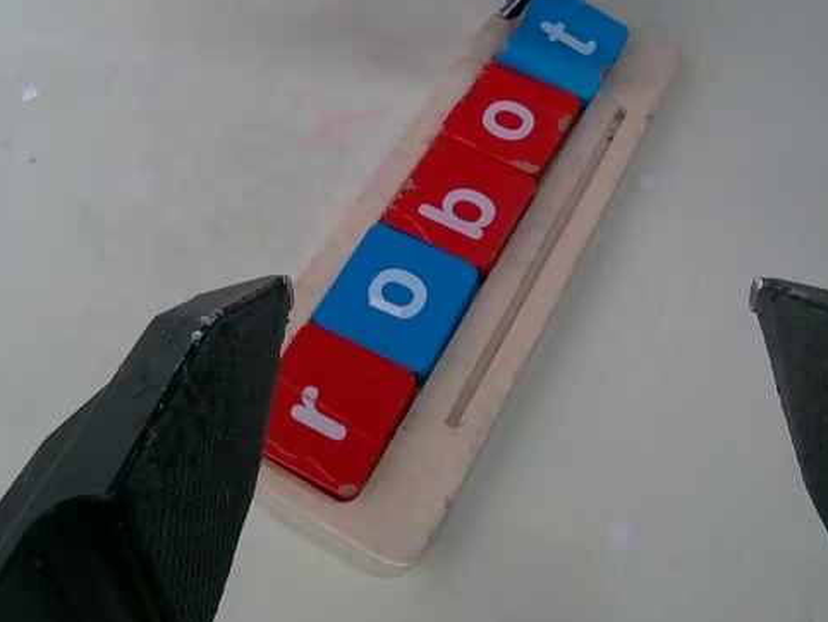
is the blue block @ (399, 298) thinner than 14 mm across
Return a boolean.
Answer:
false
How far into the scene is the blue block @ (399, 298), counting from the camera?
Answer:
166 mm
